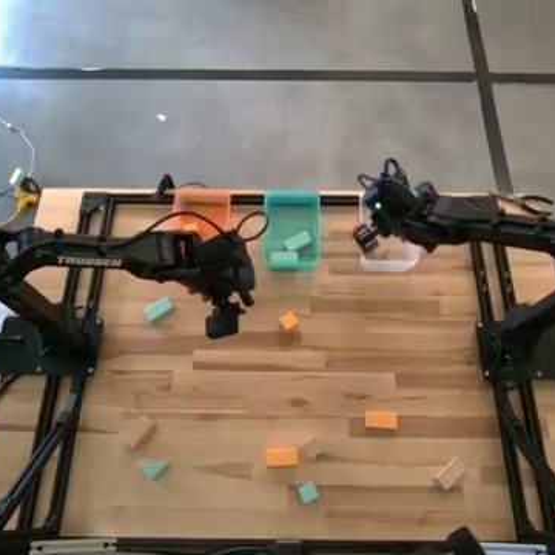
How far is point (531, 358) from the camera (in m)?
0.94
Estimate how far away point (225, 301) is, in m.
0.91
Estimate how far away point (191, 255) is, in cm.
79.2
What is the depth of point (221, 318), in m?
0.88
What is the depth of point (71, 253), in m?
0.69
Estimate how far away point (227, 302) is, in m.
0.91
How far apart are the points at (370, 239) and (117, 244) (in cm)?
48.1
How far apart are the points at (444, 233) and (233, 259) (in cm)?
34.5
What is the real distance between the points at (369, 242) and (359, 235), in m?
0.03
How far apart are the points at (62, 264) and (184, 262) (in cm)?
19.4
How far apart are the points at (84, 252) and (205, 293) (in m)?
0.24
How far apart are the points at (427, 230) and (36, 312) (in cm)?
66.2
